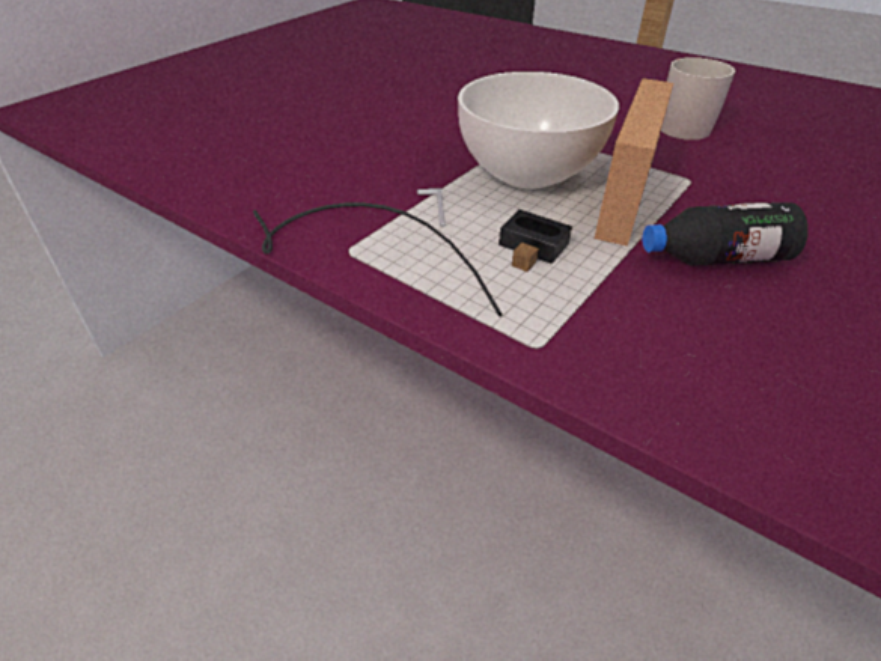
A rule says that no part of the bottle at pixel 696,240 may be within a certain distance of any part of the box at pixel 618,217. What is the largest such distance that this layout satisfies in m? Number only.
0.015
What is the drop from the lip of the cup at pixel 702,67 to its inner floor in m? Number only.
0.094
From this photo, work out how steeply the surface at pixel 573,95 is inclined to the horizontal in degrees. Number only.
83
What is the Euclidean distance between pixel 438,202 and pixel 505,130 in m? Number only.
0.127
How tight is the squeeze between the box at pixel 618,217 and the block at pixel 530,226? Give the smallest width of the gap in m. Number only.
0.034
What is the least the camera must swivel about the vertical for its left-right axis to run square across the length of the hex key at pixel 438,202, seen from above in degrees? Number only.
4
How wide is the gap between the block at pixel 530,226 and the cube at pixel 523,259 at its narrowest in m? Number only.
0.008
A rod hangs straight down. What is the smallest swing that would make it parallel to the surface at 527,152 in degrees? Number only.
10
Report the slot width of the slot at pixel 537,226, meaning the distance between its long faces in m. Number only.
0.025
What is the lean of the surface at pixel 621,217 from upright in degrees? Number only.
0
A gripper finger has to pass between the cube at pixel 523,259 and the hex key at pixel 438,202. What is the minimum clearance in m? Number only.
0.107
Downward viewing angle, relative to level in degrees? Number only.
43
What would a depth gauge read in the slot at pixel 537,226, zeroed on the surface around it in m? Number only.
0.014
